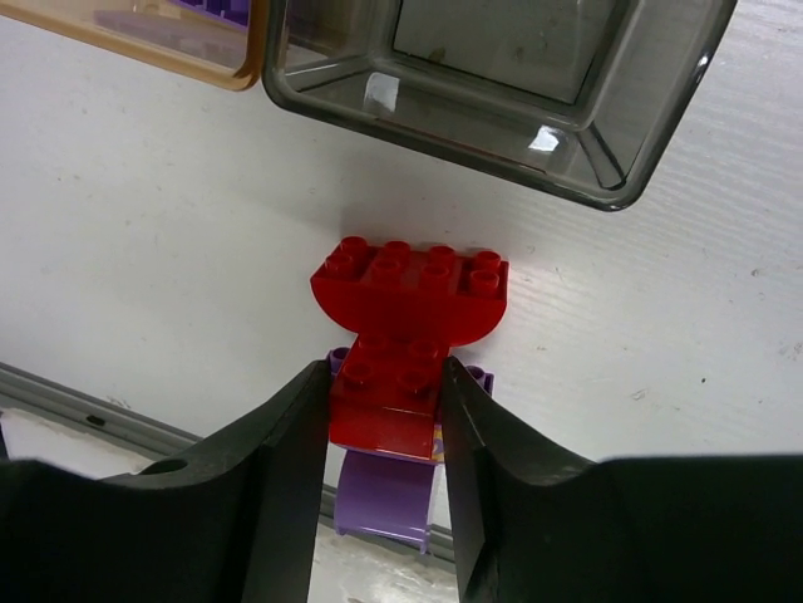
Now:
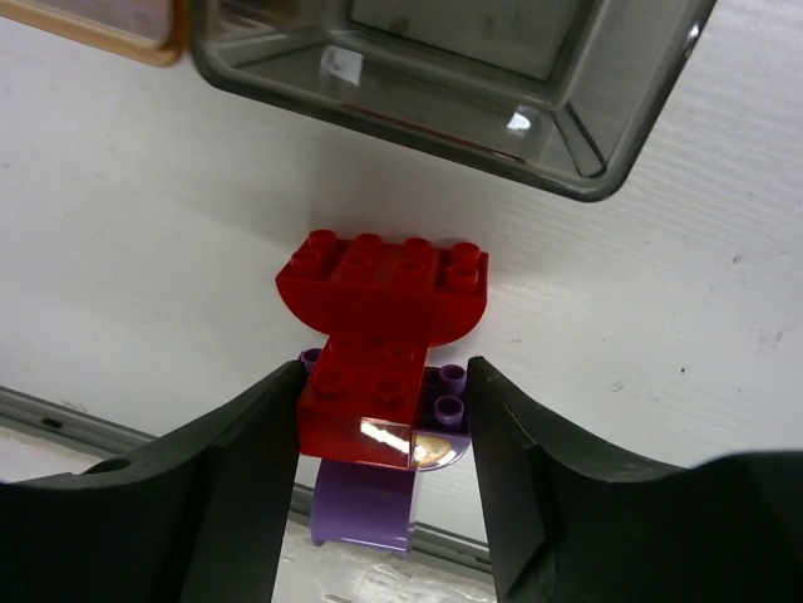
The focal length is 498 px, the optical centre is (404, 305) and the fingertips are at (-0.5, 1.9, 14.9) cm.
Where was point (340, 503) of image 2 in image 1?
[363, 493]
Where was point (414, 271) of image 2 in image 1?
[439, 276]
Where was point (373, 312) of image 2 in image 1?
[401, 310]
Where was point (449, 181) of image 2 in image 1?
[476, 190]
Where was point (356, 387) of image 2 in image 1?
[383, 379]
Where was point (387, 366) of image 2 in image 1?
[412, 362]
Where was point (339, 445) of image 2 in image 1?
[365, 434]
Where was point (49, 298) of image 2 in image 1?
[103, 300]
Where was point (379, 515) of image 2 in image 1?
[399, 506]
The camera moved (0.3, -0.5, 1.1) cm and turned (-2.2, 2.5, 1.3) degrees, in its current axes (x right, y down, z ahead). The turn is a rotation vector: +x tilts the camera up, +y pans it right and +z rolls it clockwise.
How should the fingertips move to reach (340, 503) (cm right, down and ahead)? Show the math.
Same point in image 1: (363, 493)
Lens distortion: small
With the camera's turn undone = (363, 493) rotated by (2.2, -2.5, -1.3) degrees = (346, 473)
Parallax in y = 473 − 503 = -30 px
Pixels from centre = 473 − 305 = 168 px
Depth = (focal length × move down − pixels from centre × move ahead) / parallax = (498 × (-0.5) − 168 × 1.1) / (-30) = (-249 − 184.8) / (-30) = -433.8 / (-30) = 14.5 cm
Right of the camera = (x − centre x) × depth / focal length = (340 − 404) × 14.5 / 498 = -1.9 cm
Down from the camera = (y − centre y) × depth / focal length = (503 − 305) × 14.5 / 498 = 5.8 cm
From the fingertips = (right, down, depth) − fingertips = (-1.9, 5.8, 14.5) − (-0.5, 1.9, 14.9) = (-1.4, 3.9, -0.4) cm
Between the fingers? no
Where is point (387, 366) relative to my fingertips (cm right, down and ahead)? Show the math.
Same point in image 1: (412, 362)
Lens distortion: small
With the camera's turn undone = (412, 362) rotated by (2.2, -2.5, -1.3) degrees = (391, 343)
Parallax in y = 343 − 366 = -23 px
Pixels from centre = 343 − 305 = 38 px
Depth = (focal length × move down − pixels from centre × move ahead) / parallax = (498 × (-0.5) − 38 × 1.1) / (-23) = (-249 − 41.8) / (-23) = -290.8 / (-23) = 12.6 cm
Right of the camera = (x − centre x) × depth / focal length = (387 − 404) × 12.6 / 498 = -0.4 cm
Down from the camera = (y − centre y) × depth / focal length = (366 − 305) × 12.6 / 498 = 1.5 cm
From the fingertips = (right, down, depth) − fingertips = (-0.4, 1.5, 12.6) − (-0.5, 1.9, 14.9) = (0.1, -0.4, -2.3) cm
Between the fingers? no
